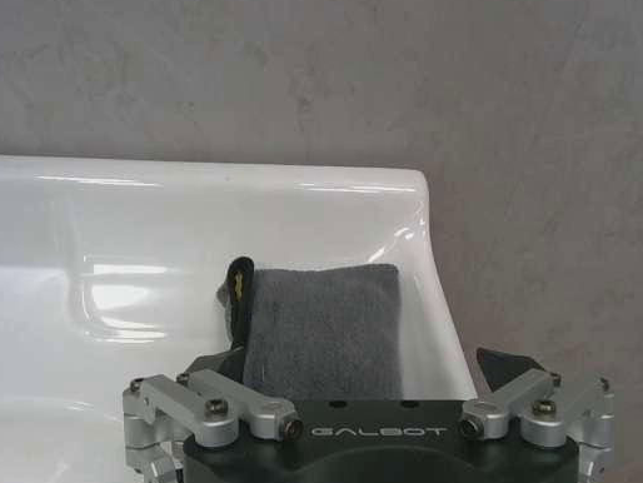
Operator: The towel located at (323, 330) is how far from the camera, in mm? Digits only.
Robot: 245
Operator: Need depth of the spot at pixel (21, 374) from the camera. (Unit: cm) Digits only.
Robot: 26.9
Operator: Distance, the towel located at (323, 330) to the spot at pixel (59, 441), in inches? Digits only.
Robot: 5.9
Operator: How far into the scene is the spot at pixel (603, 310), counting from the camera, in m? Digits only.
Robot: 0.457
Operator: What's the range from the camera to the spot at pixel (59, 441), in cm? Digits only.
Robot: 25.4
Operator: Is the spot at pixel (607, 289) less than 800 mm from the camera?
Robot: yes
